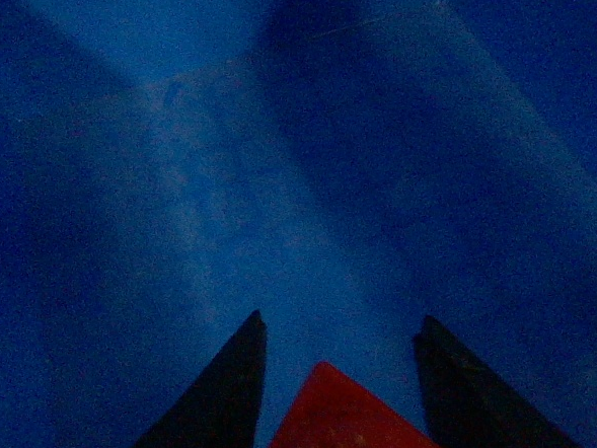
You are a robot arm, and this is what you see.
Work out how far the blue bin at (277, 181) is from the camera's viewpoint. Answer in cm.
Looking through the camera, the blue bin at (277, 181) is about 25.2cm away.

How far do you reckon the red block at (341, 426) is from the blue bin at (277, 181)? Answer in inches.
The blue bin at (277, 181) lies at a distance from the red block at (341, 426) of about 7.6in.

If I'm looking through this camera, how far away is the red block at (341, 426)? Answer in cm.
The red block at (341, 426) sits 6.9cm from the camera.

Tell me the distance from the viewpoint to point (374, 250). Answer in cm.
Along the camera's viewing axis, point (374, 250) is 22.9cm out.

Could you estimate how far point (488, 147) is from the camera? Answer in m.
The estimated depth of point (488, 147) from the camera is 0.266m.

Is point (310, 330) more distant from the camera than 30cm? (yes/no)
No

